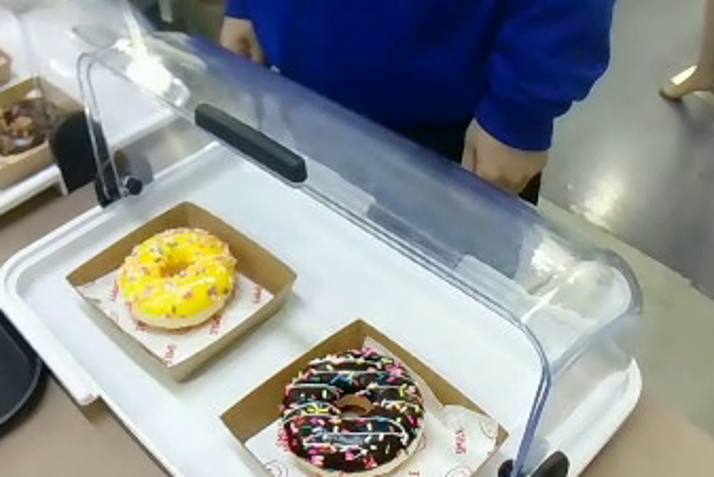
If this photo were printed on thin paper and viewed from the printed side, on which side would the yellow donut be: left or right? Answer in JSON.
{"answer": "left"}
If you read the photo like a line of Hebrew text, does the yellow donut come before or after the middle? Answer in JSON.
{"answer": "after"}
